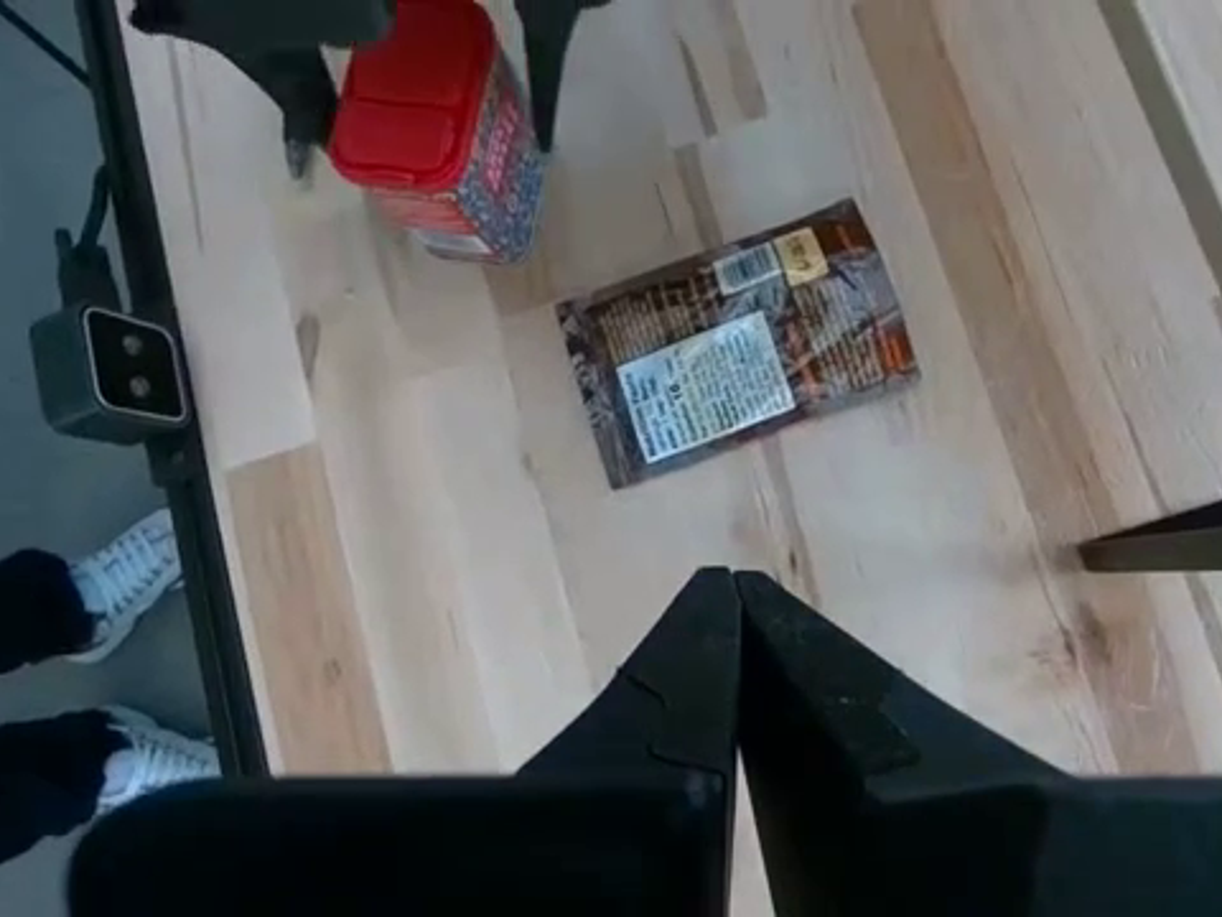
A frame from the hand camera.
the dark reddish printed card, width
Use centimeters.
7.7

